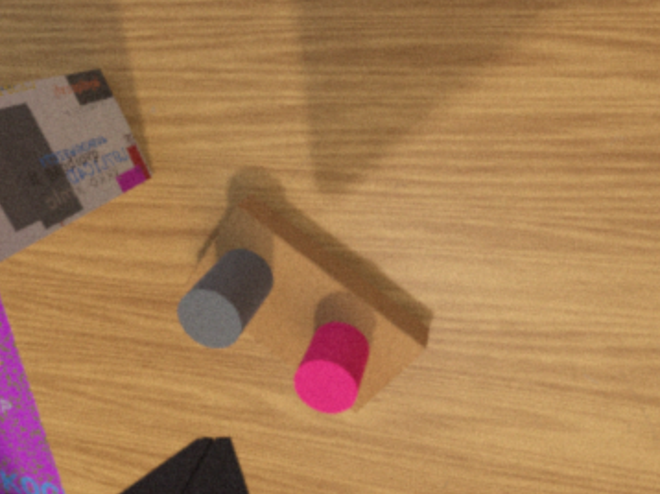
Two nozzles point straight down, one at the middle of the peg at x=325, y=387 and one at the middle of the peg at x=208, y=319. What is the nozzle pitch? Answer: 39 mm
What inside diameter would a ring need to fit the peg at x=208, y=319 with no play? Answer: 20 mm
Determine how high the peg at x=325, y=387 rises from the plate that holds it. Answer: 20 mm
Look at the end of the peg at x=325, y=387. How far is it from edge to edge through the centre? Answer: 20 mm
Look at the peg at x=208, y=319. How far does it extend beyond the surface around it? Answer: 26 mm
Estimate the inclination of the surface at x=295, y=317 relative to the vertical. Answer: 90°
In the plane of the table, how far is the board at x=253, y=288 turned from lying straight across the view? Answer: 35°
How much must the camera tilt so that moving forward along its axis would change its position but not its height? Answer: 60°
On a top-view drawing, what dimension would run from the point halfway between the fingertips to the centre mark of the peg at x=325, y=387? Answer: 16 mm
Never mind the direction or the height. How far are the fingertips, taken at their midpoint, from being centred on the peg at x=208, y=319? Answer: 23 mm
